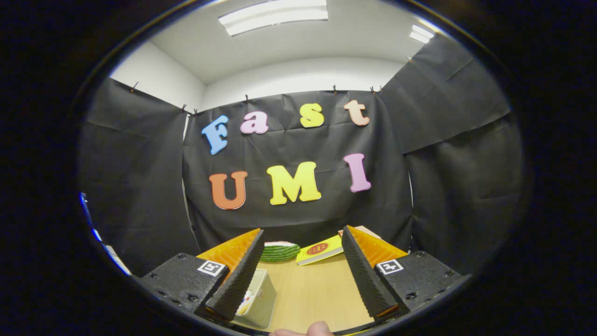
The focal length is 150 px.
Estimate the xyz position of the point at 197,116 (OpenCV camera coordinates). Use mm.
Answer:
(-991, -571, 1062)

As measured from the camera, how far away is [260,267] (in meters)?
0.621

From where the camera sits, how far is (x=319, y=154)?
102.6 centimetres

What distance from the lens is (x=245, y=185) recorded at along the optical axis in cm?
97.6

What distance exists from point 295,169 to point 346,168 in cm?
34.4

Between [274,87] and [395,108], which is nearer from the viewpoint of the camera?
[395,108]

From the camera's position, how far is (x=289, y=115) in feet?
3.528

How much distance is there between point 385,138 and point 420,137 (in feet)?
0.963

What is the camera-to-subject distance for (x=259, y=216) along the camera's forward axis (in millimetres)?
934

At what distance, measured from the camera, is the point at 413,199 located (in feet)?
2.815

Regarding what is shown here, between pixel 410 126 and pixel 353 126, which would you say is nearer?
pixel 410 126

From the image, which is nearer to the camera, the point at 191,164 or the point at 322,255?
the point at 322,255

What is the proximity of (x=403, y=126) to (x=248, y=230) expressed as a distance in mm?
1387

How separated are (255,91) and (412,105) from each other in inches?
53.69

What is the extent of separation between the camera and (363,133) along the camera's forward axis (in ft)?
3.353

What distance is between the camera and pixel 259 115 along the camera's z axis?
1081 mm

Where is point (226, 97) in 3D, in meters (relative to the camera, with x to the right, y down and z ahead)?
(-0.783, -0.855, 1.234)

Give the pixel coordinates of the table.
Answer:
[311, 294]
